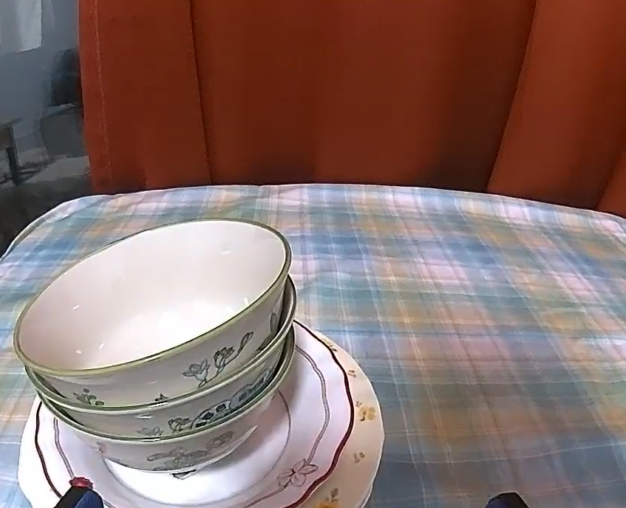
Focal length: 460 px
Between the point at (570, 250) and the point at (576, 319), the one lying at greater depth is the point at (570, 250).
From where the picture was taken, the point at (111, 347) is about 20.7 centimeters away.
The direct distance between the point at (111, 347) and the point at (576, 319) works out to 42.9 centimeters.
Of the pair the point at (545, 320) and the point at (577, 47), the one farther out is the point at (577, 47).
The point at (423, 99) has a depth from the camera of 62.4 centimeters.
